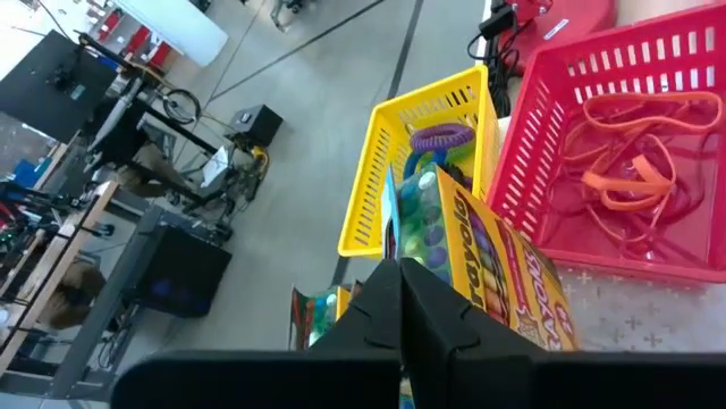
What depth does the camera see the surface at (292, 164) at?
267 centimeters
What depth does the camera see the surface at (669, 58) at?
21 centimeters
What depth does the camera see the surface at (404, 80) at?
223 centimeters
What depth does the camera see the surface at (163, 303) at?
219 centimeters
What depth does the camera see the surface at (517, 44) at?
50 centimeters
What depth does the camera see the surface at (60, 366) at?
210 centimeters
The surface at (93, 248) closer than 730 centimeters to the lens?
yes
